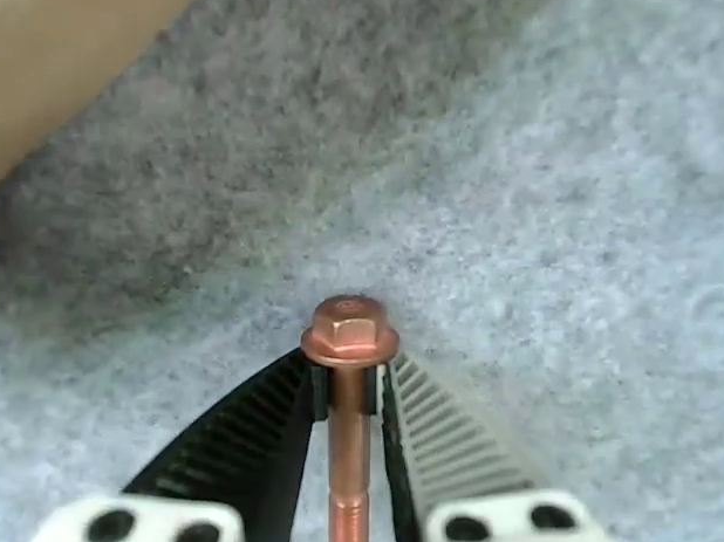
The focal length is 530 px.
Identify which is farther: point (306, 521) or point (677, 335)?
point (306, 521)

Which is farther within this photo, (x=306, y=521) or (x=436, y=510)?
(x=306, y=521)

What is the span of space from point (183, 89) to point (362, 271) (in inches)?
1.92

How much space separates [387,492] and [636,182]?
9.8 centimetres

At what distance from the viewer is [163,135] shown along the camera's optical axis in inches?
3.85

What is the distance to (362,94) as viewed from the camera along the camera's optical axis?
95mm

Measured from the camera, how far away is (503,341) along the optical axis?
121mm

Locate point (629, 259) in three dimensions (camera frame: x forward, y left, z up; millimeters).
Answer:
(111, -56, 2)

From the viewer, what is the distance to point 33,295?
0.374ft

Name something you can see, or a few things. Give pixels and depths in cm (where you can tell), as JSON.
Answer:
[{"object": "cardboard box", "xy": [59, 63]}, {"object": "copper bolt", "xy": [349, 334], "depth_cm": 11.0}]

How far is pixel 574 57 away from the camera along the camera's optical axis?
92mm

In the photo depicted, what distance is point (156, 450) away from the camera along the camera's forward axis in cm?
13.7

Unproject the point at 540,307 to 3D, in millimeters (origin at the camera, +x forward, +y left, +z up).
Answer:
(117, -39, -8)

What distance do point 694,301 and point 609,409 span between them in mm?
33

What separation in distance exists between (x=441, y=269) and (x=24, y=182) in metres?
0.084

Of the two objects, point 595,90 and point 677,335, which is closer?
point 595,90

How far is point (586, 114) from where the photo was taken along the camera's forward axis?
97 millimetres

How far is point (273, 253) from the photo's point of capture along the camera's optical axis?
0.110m
